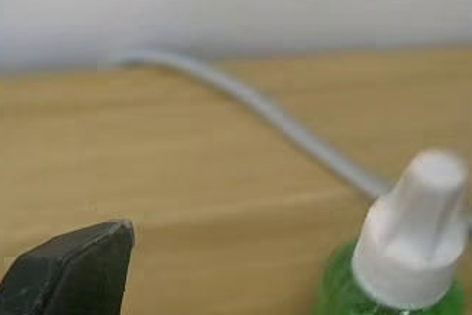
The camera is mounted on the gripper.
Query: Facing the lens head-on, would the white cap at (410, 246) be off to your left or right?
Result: Left
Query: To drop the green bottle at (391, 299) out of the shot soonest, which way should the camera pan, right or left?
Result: Left
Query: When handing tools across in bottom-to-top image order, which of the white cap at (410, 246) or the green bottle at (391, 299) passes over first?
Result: The green bottle
